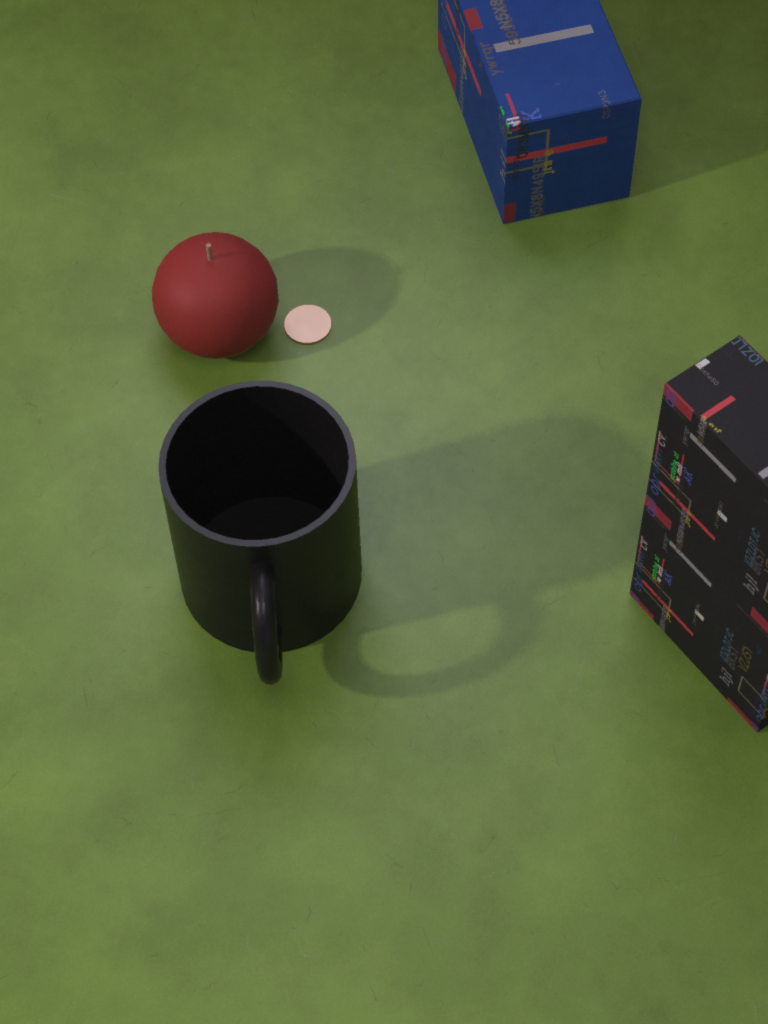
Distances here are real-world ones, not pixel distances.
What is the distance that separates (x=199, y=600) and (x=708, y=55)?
429 millimetres

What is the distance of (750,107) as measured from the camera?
1105 millimetres

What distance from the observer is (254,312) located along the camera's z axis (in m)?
0.99

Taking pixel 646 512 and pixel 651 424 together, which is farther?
pixel 651 424

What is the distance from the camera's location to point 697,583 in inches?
34.83

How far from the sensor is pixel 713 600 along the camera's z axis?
880 millimetres

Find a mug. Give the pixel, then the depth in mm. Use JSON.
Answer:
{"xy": [263, 491], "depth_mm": 975}

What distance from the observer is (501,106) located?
101.0 cm

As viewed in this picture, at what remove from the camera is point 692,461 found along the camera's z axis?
82.7 cm

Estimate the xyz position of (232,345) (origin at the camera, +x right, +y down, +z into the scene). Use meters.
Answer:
(-0.072, -0.079, 0.997)

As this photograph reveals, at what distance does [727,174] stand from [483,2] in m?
0.15

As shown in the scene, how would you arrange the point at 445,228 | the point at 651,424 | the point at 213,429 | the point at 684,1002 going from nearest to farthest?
the point at 684,1002, the point at 213,429, the point at 651,424, the point at 445,228

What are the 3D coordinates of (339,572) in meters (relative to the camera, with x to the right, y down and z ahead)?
(-0.019, 0.026, 0.912)

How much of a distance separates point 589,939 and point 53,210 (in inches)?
18.31

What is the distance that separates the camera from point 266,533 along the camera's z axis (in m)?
0.97

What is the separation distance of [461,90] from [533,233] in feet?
0.30

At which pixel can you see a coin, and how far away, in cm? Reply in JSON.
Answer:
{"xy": [307, 324], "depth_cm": 103.4}

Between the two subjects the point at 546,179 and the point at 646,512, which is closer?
the point at 646,512

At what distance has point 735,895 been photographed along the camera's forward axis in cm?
87.8
